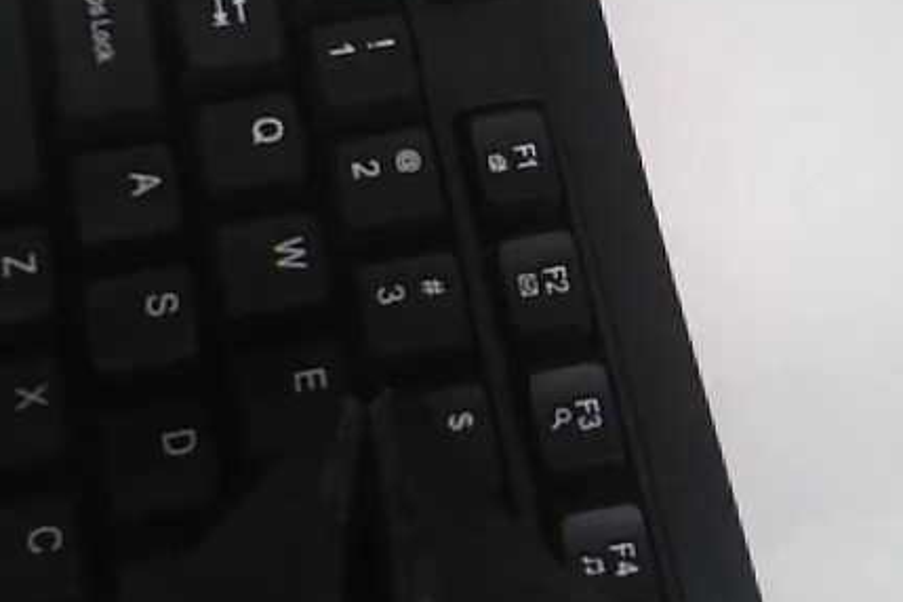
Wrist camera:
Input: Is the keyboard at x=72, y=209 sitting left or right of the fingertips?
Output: Left, as far as I can tell.
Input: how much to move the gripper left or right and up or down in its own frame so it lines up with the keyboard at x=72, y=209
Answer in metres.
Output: It's 0.041 m to the left and 0.024 m up in the gripper's frame.
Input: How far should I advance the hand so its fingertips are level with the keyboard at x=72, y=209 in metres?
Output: 0.043 m from the fingertips.
